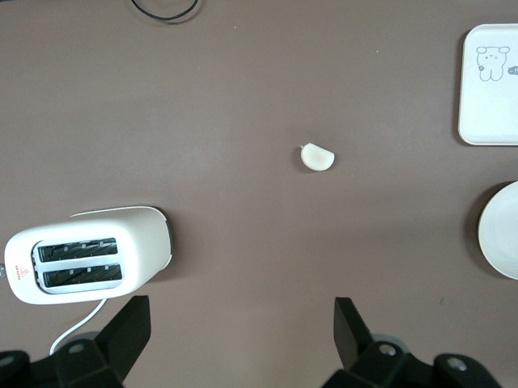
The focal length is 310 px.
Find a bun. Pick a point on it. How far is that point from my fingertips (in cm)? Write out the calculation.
Where the fingertips would meet: pixel (241, 315), depth ≈ 16.4 cm
Bun: pixel (317, 158), depth ≈ 59.7 cm
Ahead = object depth − fingertip depth = 59.7 − 16.4 = 43.3 cm
Right of the fingertips ≈ 11.7 cm
Down from the fingertips ≈ -13.7 cm
Total distance = √(ahead² + right² + down²) = √(43.3² + 11.7² + (-13.7)²) = 46.9 cm
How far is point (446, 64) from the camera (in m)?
0.593
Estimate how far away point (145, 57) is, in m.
0.611
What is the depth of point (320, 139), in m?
0.615
